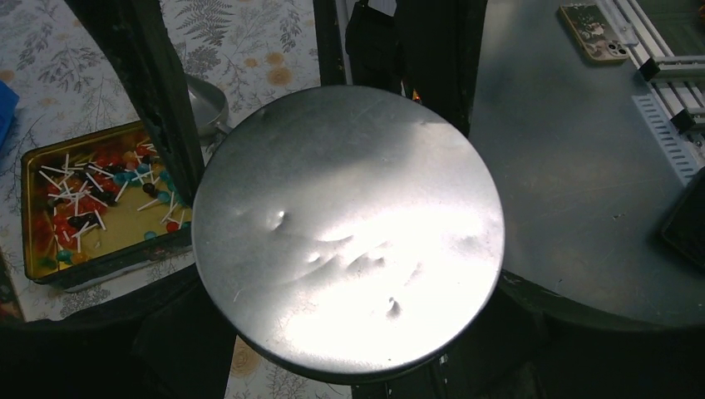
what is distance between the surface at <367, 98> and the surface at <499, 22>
I'd say 66.6 cm.
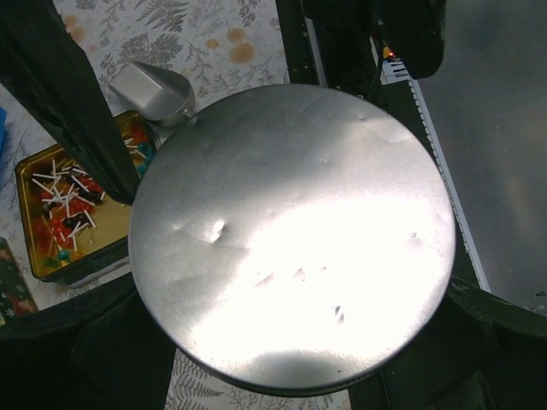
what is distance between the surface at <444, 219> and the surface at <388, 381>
I'd say 33.0 cm.
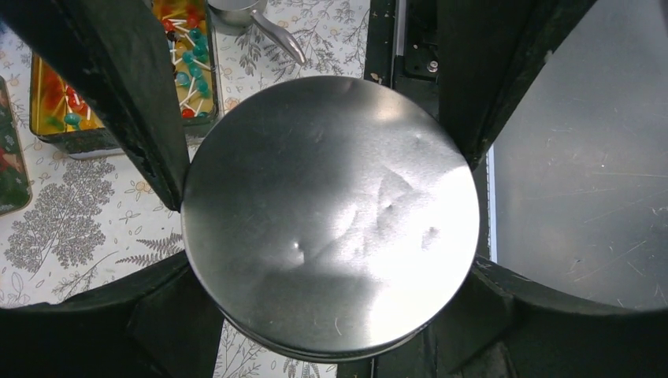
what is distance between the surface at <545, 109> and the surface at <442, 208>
I'd say 44.4 cm.
